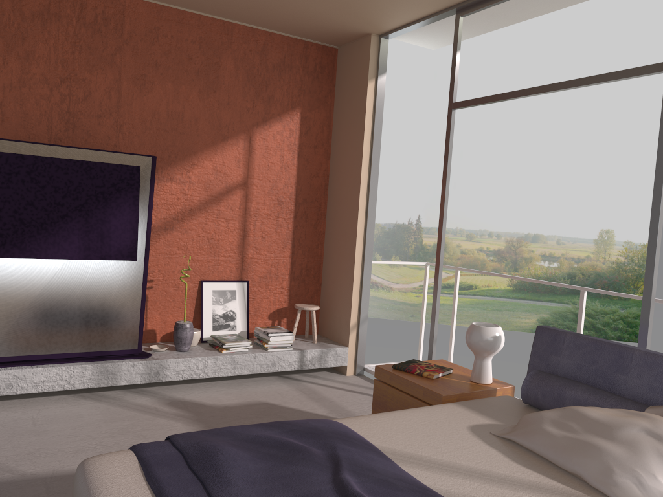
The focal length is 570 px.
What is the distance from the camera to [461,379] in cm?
341

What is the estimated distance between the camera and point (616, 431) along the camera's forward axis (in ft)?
7.13

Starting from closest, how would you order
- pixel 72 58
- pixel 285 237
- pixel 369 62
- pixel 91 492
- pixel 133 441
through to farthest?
pixel 91 492, pixel 133 441, pixel 72 58, pixel 369 62, pixel 285 237

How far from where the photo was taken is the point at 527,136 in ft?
69.6

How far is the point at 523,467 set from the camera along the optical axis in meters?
2.20

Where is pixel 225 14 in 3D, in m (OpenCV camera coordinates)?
(-0.92, -2.03, 4.98)

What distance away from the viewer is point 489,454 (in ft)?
7.54

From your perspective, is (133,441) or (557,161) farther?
(557,161)

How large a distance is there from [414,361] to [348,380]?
66.3 inches

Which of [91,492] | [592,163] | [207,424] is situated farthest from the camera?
[592,163]

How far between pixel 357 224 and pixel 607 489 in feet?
11.7

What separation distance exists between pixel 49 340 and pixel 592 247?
67.3 feet

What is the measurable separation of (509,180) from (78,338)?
63.6 ft

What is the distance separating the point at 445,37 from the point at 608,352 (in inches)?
135

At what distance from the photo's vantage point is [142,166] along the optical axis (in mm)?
4453

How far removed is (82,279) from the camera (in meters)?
4.25

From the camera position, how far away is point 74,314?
4220 mm

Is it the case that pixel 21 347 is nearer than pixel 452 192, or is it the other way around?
pixel 21 347

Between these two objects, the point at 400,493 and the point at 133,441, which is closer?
the point at 400,493

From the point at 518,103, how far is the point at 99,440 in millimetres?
20605

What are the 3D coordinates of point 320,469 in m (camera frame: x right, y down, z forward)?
(-0.04, 0.76, 1.98)

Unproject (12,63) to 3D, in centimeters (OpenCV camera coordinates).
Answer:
(-238, -138, 429)

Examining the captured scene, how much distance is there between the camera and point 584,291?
13.9ft
